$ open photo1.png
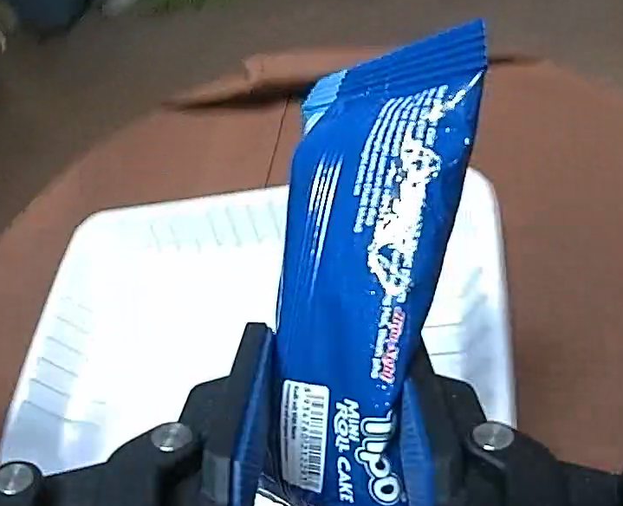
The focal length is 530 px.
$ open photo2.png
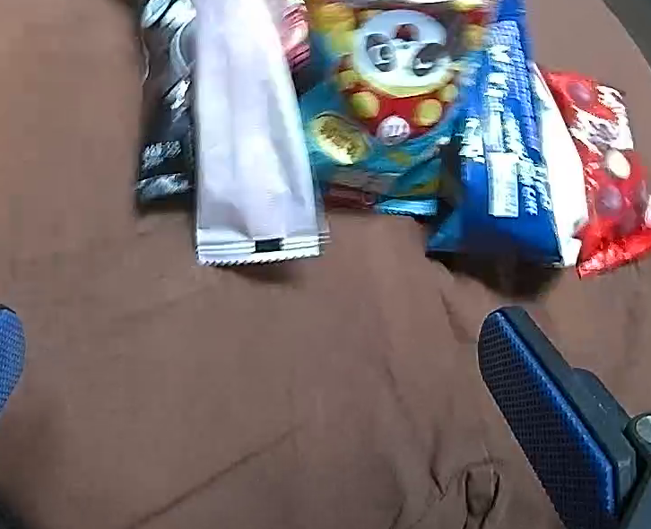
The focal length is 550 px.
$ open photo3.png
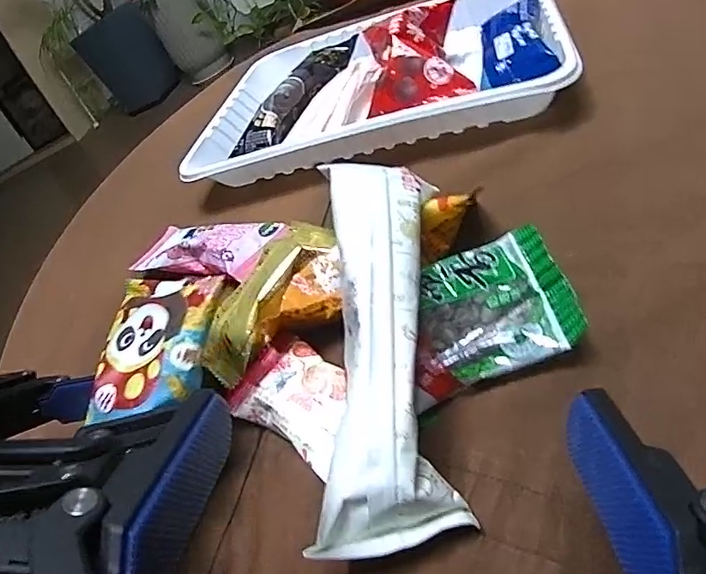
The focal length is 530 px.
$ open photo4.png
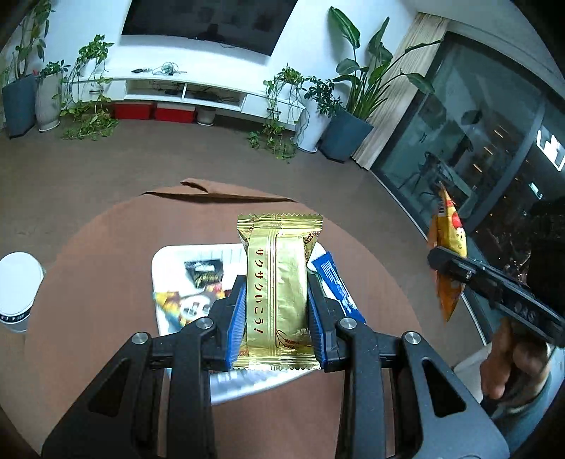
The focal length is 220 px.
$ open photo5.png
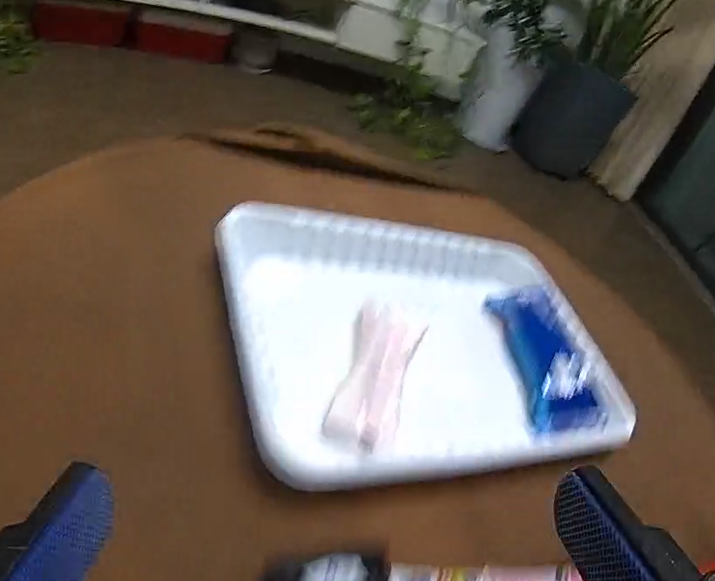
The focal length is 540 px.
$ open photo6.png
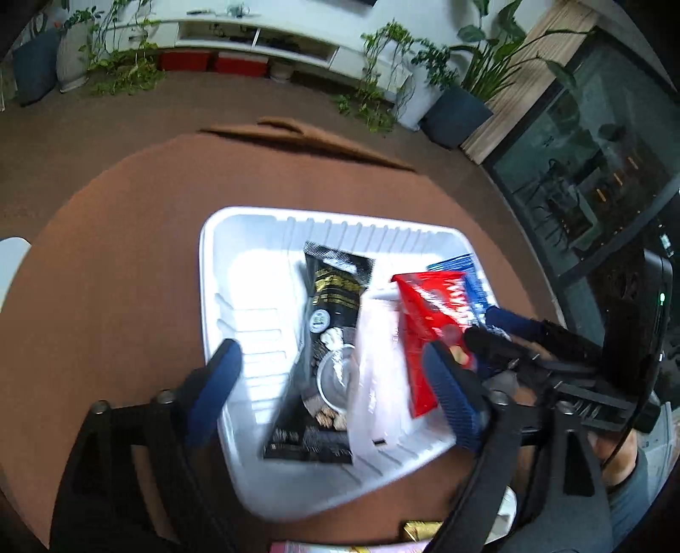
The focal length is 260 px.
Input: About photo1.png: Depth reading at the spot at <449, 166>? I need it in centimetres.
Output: 9.8 centimetres.
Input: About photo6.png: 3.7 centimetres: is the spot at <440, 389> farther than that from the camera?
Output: Yes.
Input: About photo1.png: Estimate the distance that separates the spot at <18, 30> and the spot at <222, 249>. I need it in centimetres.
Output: 282.8 centimetres.
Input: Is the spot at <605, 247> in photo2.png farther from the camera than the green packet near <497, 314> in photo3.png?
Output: Yes.
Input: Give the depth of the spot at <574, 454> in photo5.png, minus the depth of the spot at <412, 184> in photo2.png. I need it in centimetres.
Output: 9.0 centimetres.
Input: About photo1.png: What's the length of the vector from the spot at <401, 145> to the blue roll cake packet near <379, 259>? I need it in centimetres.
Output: 2.4 centimetres.
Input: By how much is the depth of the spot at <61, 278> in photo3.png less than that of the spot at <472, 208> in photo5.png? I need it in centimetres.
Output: 13.8 centimetres.
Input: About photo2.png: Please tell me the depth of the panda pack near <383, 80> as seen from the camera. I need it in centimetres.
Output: 23.3 centimetres.
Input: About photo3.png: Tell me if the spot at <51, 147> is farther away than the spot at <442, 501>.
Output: Yes.
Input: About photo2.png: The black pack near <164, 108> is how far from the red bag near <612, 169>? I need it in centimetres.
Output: 23.5 centimetres.
